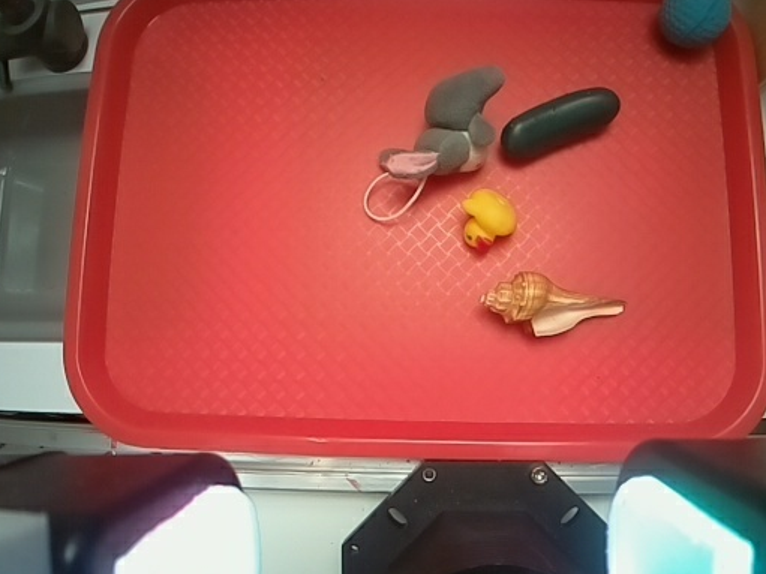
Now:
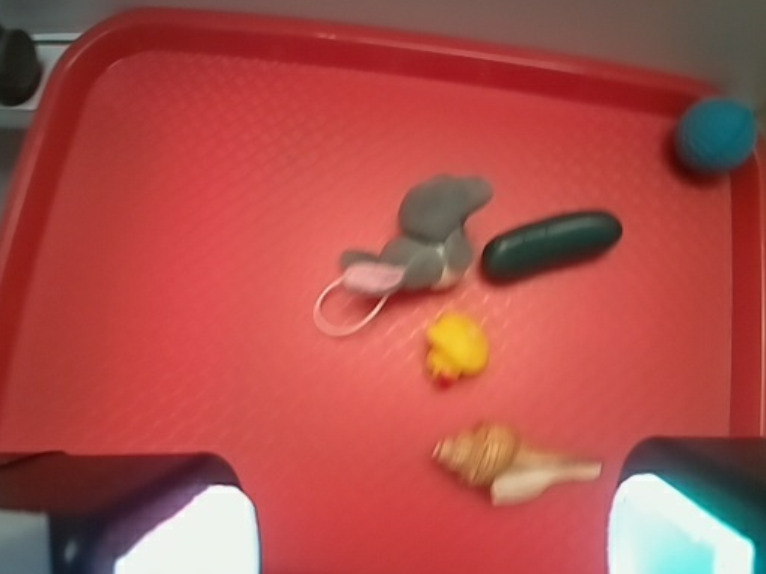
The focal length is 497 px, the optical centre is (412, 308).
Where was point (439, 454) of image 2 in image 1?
[485, 303]
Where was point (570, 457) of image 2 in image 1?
[595, 299]
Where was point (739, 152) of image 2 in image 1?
[718, 23]
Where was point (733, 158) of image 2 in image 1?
[713, 28]
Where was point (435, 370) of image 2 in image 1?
[473, 238]
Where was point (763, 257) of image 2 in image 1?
[746, 112]
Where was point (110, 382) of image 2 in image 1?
[197, 289]
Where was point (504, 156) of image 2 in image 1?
[510, 53]
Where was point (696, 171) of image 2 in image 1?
[681, 47]
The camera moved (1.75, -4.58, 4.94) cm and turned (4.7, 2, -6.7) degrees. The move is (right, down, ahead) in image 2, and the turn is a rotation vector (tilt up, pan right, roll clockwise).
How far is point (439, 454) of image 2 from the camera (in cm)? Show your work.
Match in image 1: (485, 303)
Lens distortion: small
Corrected for the turn = (485, 303) rotated by (-4.7, -2, 6.7) degrees = (465, 351)
Parallax in y = 351 - 454 = -103 px
Pixels from centre = 351 - 308 = 43 px
Depth = (focal length * move down - pixels from centre * move ahead) / parallax = (497 * (-4.58) - 43 * 4.94) / (-103) = (-2276.26 - 212.42) / (-103) = -2488.68 / (-103) = 24.2 cm
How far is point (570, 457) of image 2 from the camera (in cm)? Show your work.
Match in image 1: (595, 299)
Lens distortion: small
Corrected for the turn = (595, 299) rotated by (-4.7, -2, 6.7) degrees = (574, 360)
Parallax in y = 360 - 457 = -97 px
Pixels from centre = 360 - 308 = 52 px
Depth = (focal length * move down - pixels from centre * move ahead) / parallax = (497 * (-4.58) - 52 * 4.94) / (-97) = (-2276.26 - 256.88) / (-97) = -2533.14 / (-97) = 26.1 cm
